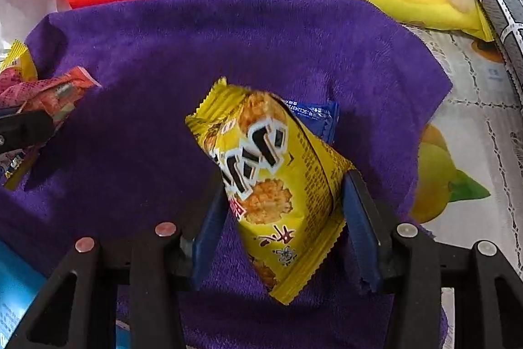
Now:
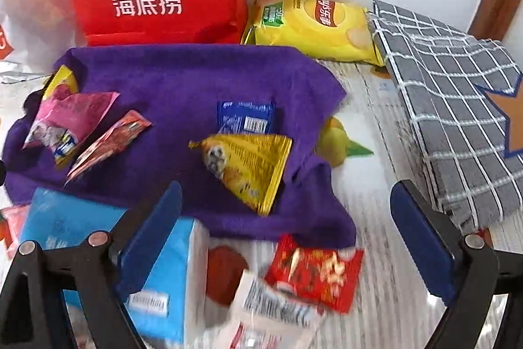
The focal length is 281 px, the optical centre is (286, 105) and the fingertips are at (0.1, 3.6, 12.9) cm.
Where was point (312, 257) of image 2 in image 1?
out of view
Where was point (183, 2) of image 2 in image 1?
out of view
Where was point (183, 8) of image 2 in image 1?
out of view
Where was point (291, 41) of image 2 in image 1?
out of view
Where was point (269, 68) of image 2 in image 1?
[324, 31]
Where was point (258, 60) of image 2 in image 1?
[306, 17]
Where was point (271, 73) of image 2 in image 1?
[328, 40]
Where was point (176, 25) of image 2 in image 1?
out of view
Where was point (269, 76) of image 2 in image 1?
[325, 45]
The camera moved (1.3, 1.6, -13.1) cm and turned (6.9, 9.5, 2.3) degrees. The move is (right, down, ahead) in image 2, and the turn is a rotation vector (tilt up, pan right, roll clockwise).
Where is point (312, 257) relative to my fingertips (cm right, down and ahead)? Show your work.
Same point in image 1: out of view, so can't triangulate
Depth ≈ 18.6 cm
Right of the camera ≈ 2.0 cm
Down from the camera ≈ 11.3 cm
Offset = (right, down, depth) - fingertips = (2.0, 11.3, 18.6) - (0.1, 3.6, 12.9) = (1.9, 7.7, 5.7) cm
Is that point where the fingertips would close? no
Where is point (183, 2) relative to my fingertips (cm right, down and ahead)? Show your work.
Same point in image 1: out of view, so can't triangulate
Depth ≈ 28.2 cm
Right of the camera ≈ -11.4 cm
Down from the camera ≈ -11.3 cm
Offset = (right, down, depth) - fingertips = (-11.4, -11.3, 28.2) - (0.1, 3.6, 12.9) = (-11.5, -14.9, 15.3) cm
Is that point where the fingertips would close? no
